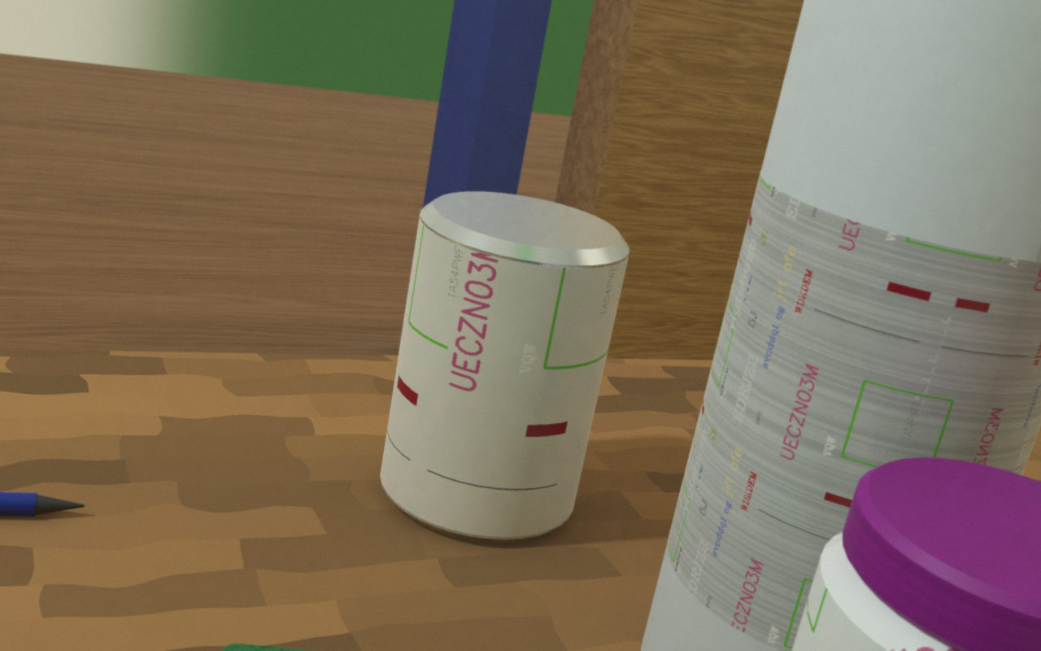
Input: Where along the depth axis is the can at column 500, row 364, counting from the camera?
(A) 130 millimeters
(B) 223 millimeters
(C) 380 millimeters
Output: C
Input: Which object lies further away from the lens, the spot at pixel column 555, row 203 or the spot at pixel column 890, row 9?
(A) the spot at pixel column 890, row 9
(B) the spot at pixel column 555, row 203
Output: B
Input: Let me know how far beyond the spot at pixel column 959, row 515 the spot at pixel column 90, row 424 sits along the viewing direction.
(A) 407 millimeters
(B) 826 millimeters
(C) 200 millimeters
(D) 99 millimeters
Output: C
